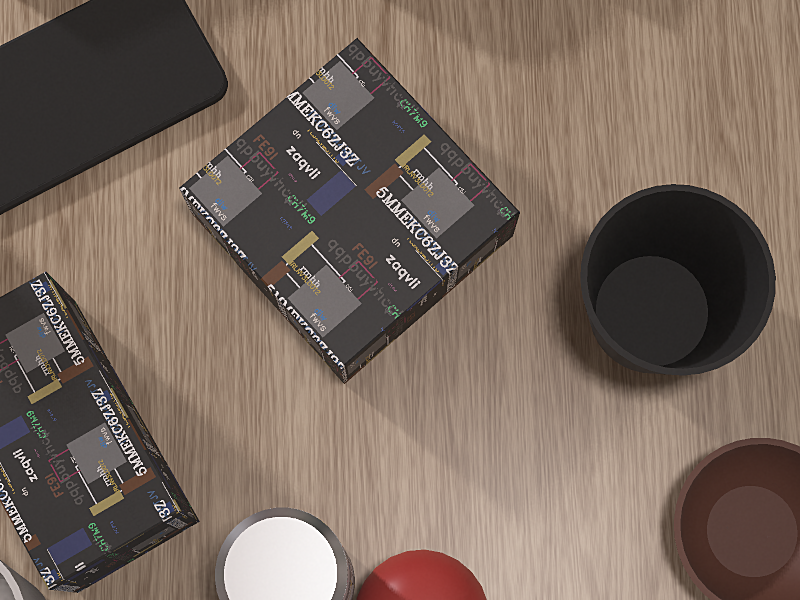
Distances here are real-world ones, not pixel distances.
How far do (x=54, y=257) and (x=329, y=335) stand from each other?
0.155m

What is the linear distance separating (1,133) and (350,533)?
0.263m

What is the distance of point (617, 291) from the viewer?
80.9 cm

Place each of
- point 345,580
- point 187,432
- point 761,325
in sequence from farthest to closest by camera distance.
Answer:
point 187,432
point 761,325
point 345,580

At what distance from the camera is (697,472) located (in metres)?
0.765

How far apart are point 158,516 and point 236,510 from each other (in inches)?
3.05

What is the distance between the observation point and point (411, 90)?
32.78 inches

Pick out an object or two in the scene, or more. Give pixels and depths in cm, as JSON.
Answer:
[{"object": "box", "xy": [75, 447], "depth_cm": 72.4}]

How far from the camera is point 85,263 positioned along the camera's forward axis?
81.4 cm

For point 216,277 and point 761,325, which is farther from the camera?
point 216,277

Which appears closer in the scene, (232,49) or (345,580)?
(345,580)

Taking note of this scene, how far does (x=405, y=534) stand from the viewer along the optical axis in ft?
2.589

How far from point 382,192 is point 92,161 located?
0.153 meters

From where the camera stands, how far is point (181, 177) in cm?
82.3

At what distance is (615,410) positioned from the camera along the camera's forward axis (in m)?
0.801

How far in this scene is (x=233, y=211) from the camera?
76.9 centimetres

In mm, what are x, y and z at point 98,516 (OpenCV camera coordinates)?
(-132, 95, 719)

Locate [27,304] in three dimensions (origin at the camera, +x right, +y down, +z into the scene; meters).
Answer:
(-0.167, 0.002, 0.737)
